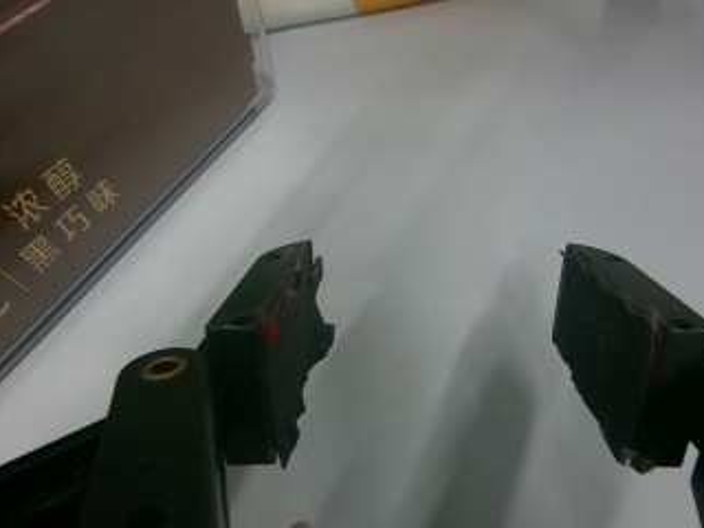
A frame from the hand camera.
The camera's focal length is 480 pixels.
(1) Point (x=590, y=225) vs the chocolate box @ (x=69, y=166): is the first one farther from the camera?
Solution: yes
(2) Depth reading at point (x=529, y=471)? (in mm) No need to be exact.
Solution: 105 mm
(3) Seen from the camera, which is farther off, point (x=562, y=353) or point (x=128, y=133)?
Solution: point (x=128, y=133)
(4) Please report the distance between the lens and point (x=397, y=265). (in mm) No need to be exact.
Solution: 131 mm
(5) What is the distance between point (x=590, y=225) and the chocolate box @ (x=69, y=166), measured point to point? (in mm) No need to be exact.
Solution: 134 mm
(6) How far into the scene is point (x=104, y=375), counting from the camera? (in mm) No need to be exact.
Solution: 118 mm
